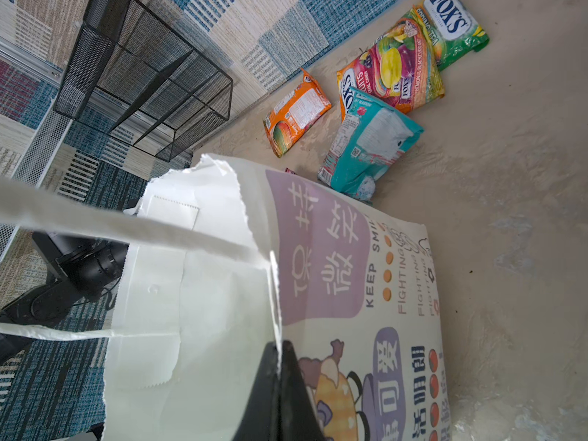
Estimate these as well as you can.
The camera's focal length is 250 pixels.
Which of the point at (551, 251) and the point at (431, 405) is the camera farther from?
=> the point at (551, 251)
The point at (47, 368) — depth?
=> 56.8 centimeters
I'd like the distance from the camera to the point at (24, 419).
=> 52.6 centimeters
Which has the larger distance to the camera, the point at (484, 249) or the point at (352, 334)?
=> the point at (484, 249)
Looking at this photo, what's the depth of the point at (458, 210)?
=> 30.3 centimeters
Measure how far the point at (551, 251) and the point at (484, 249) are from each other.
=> 4.8 centimeters
